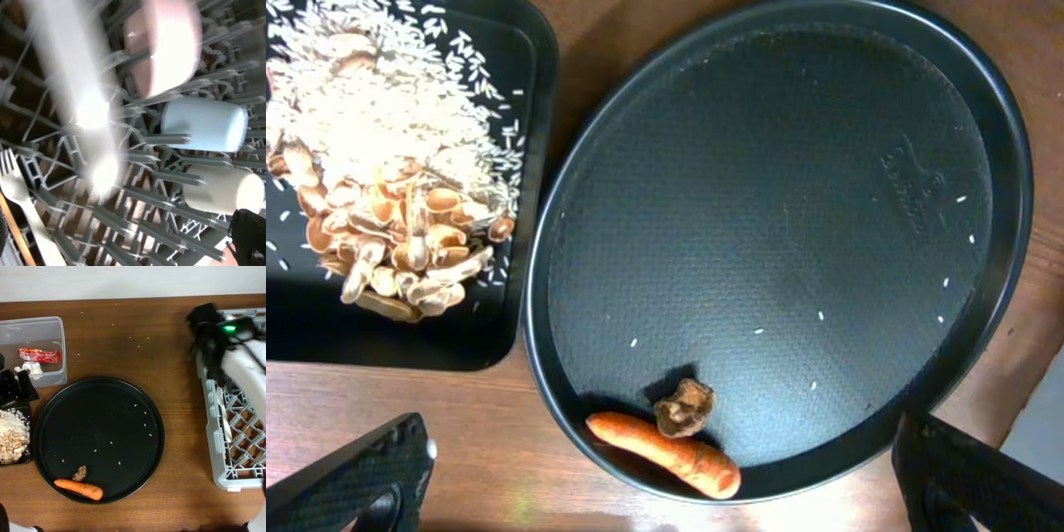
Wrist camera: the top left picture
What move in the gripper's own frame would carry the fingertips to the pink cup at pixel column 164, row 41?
Measured from the fingertips in the gripper frame, the pink cup at pixel column 164, row 41 lies 0.039 m right, 0.057 m up and 0.155 m forward.
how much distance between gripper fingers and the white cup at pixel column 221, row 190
From the fingertips, the distance to the white cup at pixel column 221, row 190 comes to 0.251 m.
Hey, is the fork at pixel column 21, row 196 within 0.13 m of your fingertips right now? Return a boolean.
False
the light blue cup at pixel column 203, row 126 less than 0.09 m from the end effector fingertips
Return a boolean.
False
